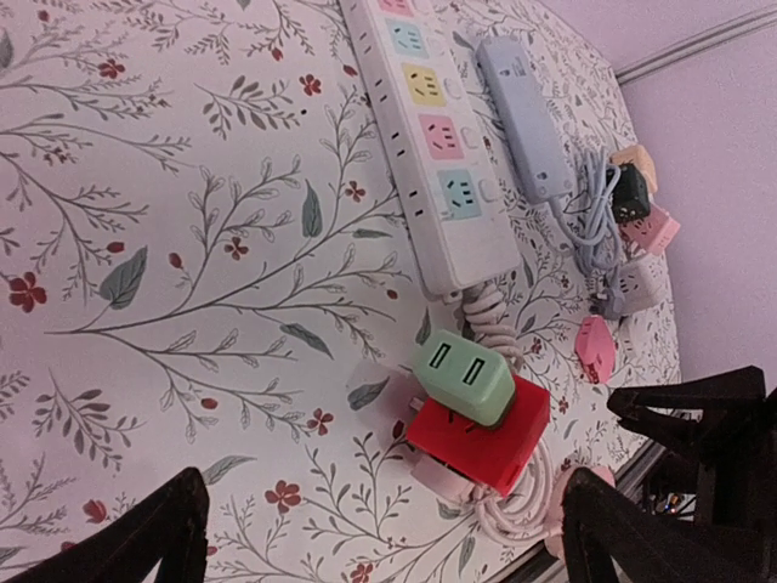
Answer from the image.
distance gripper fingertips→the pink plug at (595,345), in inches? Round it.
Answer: 14
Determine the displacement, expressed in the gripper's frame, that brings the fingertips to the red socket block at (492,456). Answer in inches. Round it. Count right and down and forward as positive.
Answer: (2, 3, 3)
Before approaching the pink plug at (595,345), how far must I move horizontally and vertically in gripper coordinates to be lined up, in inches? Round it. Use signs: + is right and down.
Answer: (8, 5)
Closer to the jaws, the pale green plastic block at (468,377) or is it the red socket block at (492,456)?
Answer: pale green plastic block
